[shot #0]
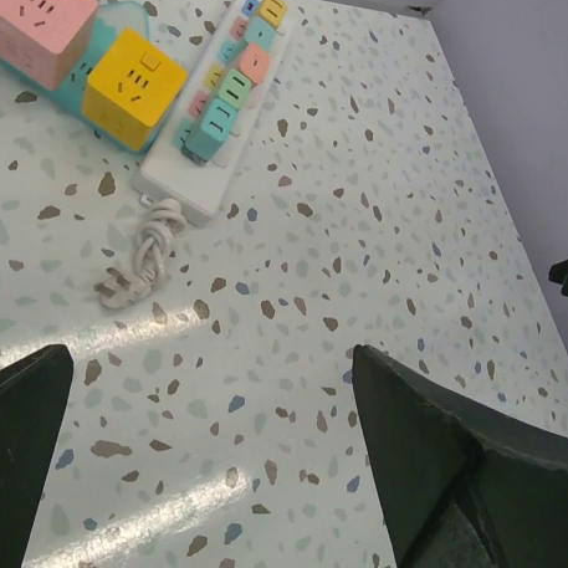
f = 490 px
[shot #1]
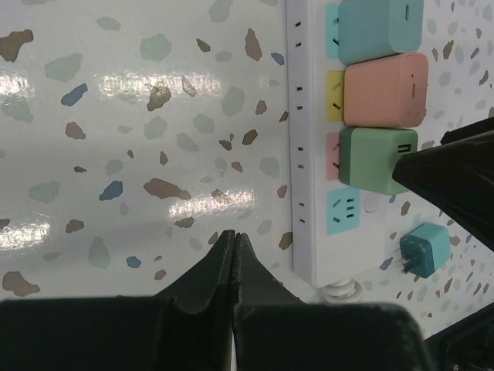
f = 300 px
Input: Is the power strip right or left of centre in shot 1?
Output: Right.
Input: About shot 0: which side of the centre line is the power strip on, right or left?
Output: Left.
